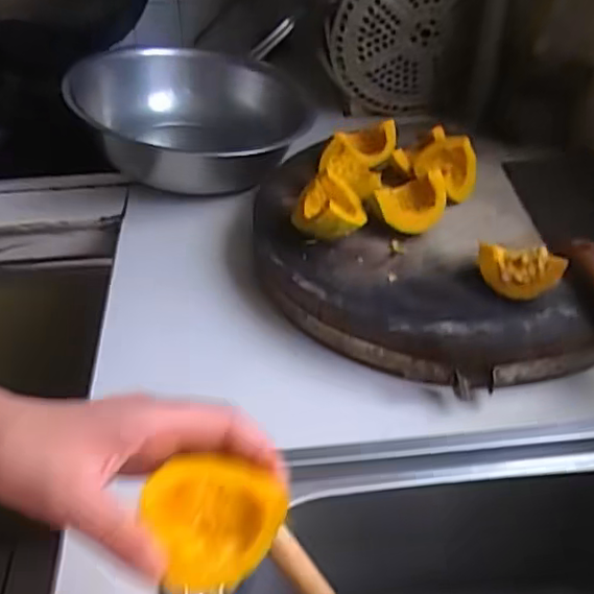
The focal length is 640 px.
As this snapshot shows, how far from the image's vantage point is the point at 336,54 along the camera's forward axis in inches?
33.42

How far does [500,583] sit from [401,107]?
644 mm

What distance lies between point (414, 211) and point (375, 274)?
3.42 inches

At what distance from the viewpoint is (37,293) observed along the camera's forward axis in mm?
792

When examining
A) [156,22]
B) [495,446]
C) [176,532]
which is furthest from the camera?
[156,22]

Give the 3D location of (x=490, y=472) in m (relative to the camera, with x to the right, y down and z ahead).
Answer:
(0.142, 0.129, 0.471)

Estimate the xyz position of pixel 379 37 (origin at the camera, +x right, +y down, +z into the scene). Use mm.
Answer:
(107, -336, 832)

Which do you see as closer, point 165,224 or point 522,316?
point 522,316

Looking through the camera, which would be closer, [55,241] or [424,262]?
[424,262]

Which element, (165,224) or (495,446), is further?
(165,224)

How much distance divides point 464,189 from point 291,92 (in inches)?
12.17

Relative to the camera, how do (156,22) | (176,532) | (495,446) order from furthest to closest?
(156,22) > (495,446) > (176,532)

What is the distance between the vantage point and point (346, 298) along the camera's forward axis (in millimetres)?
541

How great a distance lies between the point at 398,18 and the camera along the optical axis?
0.82 meters

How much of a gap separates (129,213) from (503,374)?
43.8 centimetres

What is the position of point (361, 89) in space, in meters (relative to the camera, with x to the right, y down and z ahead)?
(0.090, -0.289, 0.895)

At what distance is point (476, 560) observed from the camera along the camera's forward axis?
523 mm

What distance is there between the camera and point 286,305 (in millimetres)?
569

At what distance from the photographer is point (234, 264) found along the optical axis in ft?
2.17

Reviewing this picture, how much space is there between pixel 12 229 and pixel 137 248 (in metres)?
0.15

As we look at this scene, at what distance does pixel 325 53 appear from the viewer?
0.85 metres

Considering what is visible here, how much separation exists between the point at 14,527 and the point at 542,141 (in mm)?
1121

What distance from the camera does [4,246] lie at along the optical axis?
29.02 inches
